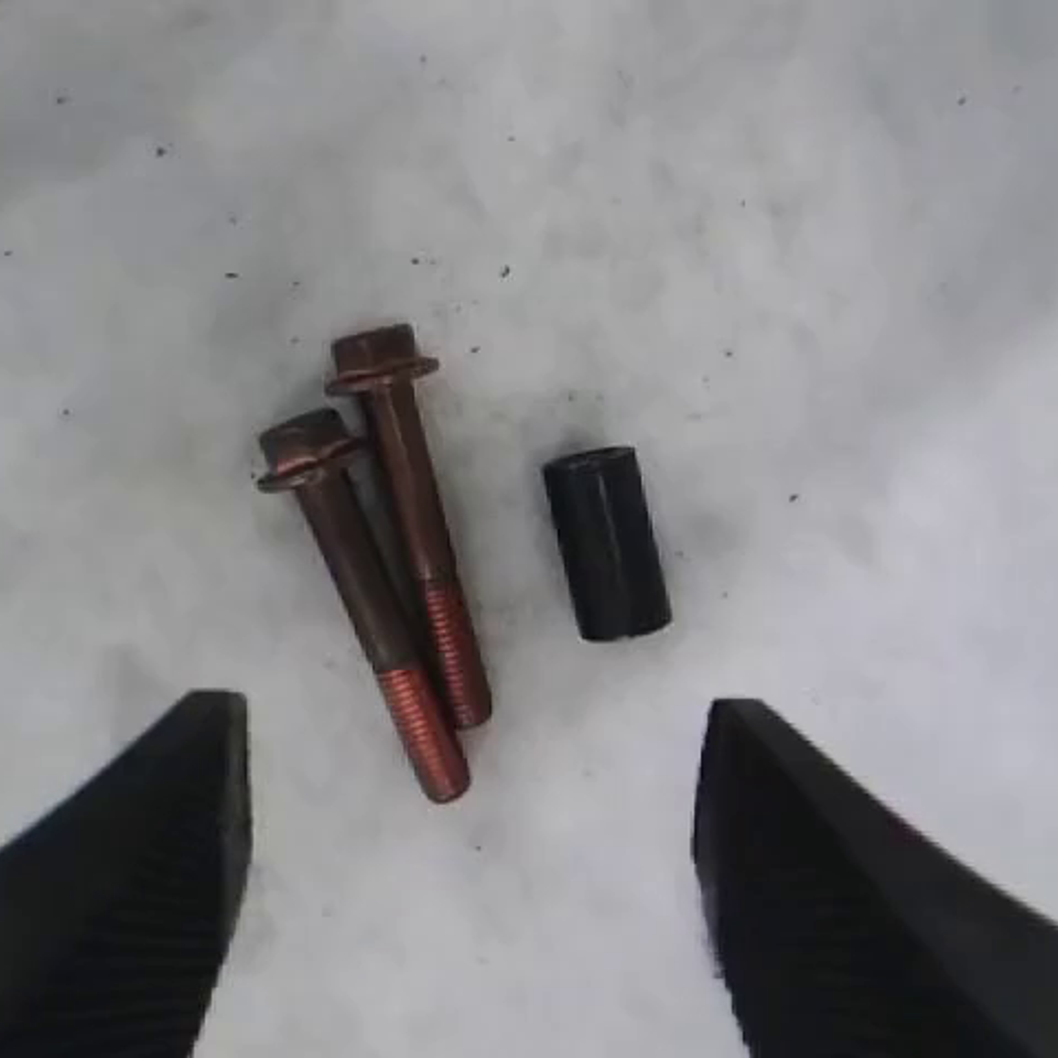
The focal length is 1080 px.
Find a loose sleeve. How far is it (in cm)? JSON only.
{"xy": [607, 545], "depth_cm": 19.9}
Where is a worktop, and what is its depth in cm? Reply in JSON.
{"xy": [860, 265], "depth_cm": 22.7}
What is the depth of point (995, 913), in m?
0.078
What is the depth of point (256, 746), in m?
0.197
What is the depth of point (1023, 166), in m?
0.237
